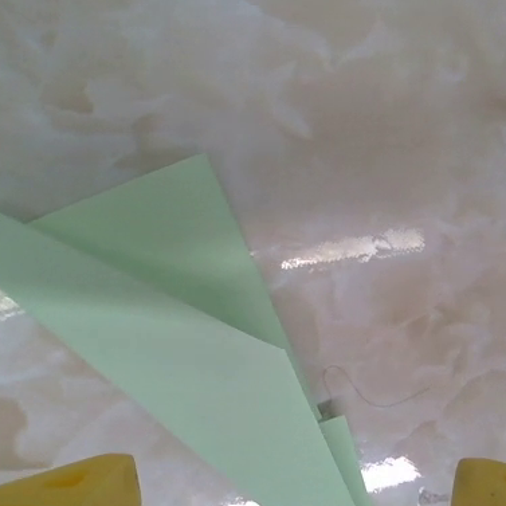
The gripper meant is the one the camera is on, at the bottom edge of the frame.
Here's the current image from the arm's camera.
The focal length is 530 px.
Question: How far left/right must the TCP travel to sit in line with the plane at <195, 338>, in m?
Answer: 0.033 m to the left to line up with the plane at <195, 338>.

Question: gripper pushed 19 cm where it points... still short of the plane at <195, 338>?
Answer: no

